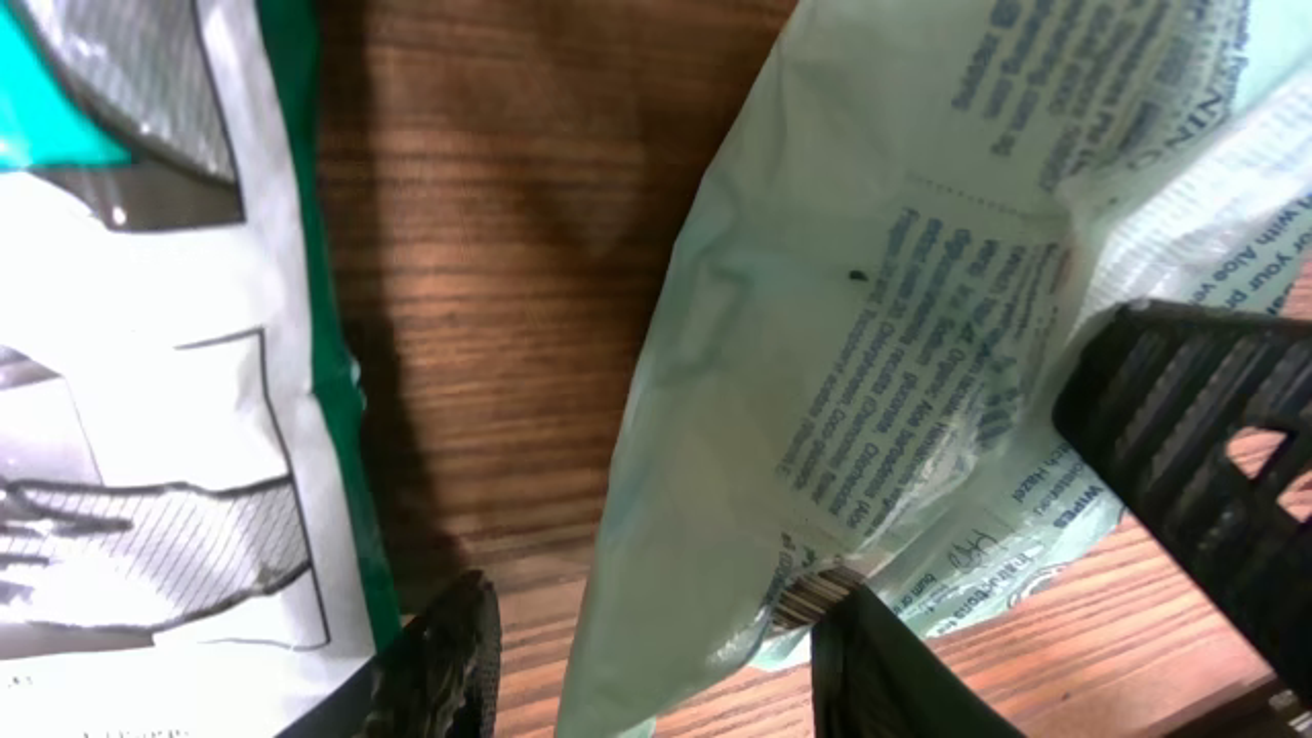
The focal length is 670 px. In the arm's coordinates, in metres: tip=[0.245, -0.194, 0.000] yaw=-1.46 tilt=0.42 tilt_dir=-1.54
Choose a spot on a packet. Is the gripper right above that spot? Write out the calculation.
Packet: pixel (1005, 165)
Where the gripper would land: (651, 605)
Gap right in the picture ≈ 0.030 m
Gap up in the picture ≈ 0.062 m
Picture right, in the arm's axes = (cos(yaw), sin(yaw)) = (cos(-1.46), sin(-1.46)) = (0.111, -0.994)
Picture up, in the arm's axes = (-sin(yaw), cos(yaw)) = (0.994, 0.111)
Move = gap right × picture right + gap up × picture up = 0.030 × (0.111, -0.994) + 0.062 × (0.994, 0.111) = (0.065, -0.023) m
Goal = tip + move = (0.245, -0.194) + (0.065, -0.023) = (0.310, -0.217) m
Length of the move = √(0.065² + (-0.023)²) = 0.069 m
Lined up (within 0.02 m)? 0.069 ≥ 0.02, so no
